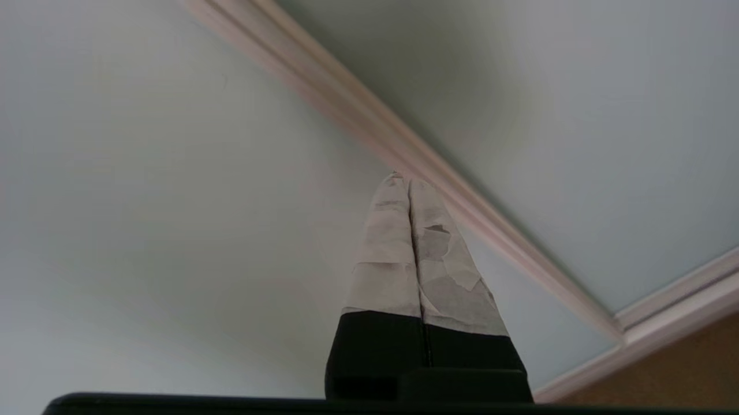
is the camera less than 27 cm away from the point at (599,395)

No

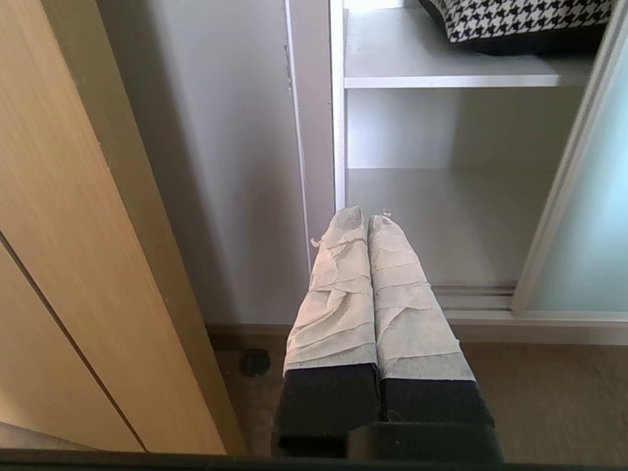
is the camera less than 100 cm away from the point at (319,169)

Yes

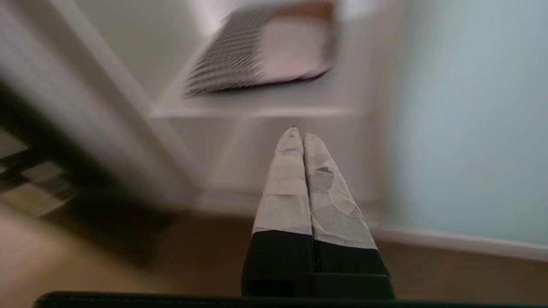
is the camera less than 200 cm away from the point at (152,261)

Yes

